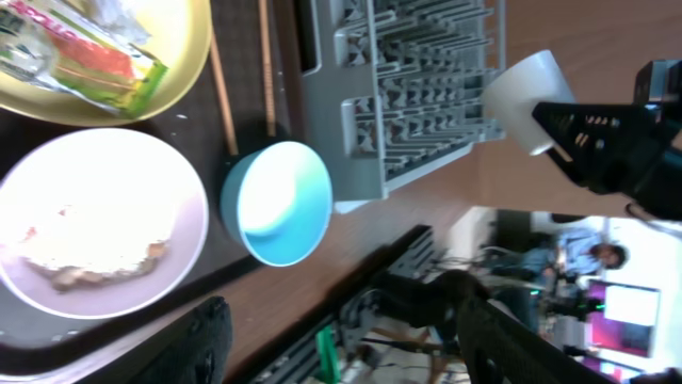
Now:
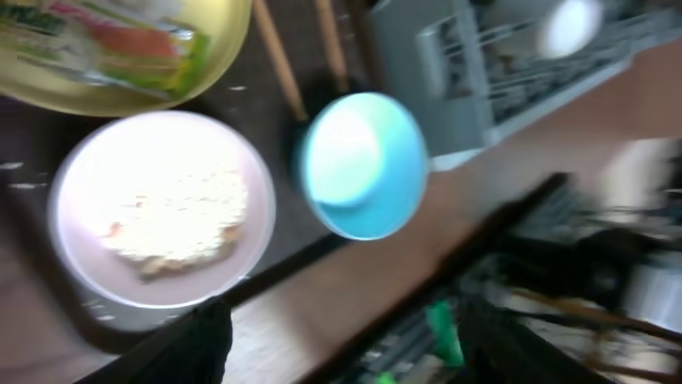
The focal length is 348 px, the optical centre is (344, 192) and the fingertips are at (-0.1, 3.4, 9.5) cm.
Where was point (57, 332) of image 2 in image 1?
out of view
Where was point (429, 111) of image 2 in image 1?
[337, 164]
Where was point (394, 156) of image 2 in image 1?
[308, 197]
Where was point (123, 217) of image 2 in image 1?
[43, 224]
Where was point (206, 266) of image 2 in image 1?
[125, 280]
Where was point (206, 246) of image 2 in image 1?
[127, 261]
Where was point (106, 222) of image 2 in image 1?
[24, 228]
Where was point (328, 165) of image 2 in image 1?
[252, 197]
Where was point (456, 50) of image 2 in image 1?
[363, 119]
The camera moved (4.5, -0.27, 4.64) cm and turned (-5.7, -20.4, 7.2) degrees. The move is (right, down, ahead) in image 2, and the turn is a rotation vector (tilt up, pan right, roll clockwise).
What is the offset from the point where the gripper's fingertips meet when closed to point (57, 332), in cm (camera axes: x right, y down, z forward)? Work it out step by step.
In image 1: out of view, so can't triangulate
Depth ≈ 21.6 cm
Right of the camera ≈ -18.1 cm
Down from the camera ≈ 8.8 cm
Offset = (right, down, depth) - fingertips = (-18.1, 8.8, 21.6) - (-0.1, 3.4, 9.5) = (-18.0, 5.4, 12.1) cm
Between the fingers? no
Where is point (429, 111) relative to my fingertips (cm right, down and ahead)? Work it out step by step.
In image 1: (337, 164)
Lens distortion: small
With the camera's turn undone = (337, 164) rotated by (5.7, 20.4, -7.2) degrees = (460, 119)
Parallax in x = 460 - 429 = 31 px
Pixels from centre = 460 - 344 = 116 px
Depth = (focal length * move right - pixels from centre * move ahead) / parallax = (348 * 4.5 - 116 * 4.64) / 31 = (1566 - 538.24) / 31 = 1027.76 / 31 = 33.2 cm
Right of the camera = (x - centre x) * depth / focal length = (429 - 344) * 33.2 / 348 = 8.1 cm
Down from the camera = (y - centre y) * depth / focal length = (111 - 192) * 33.2 / 348 = -7.7 cm
Offset = (right, down, depth) - fingertips = (8.1, -7.7, 33.2) - (-0.1, 3.4, 9.5) = (8.2, -11.1, 23.7) cm
Between the fingers? no
